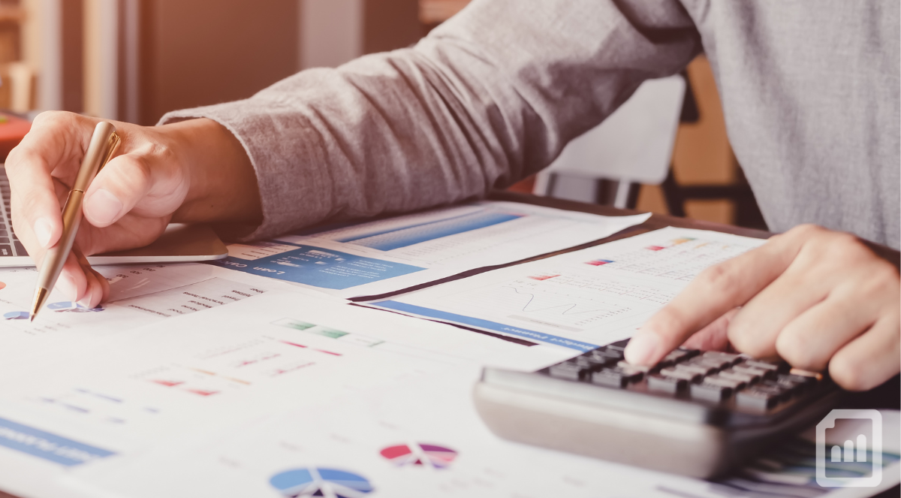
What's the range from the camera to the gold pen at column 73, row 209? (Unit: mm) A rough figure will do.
The photo places the gold pen at column 73, row 209 at a depth of 698 mm.
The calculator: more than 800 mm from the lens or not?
no
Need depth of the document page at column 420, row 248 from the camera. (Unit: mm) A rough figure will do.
In camera coordinates, the document page at column 420, row 248 has a depth of 845 mm.
